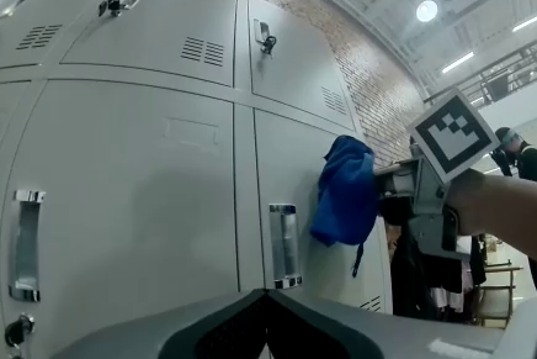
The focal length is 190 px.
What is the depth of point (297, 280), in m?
0.226
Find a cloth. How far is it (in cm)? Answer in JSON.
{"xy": [346, 189], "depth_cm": 20.6}
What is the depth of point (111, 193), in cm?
15.2
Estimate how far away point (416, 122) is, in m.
0.139
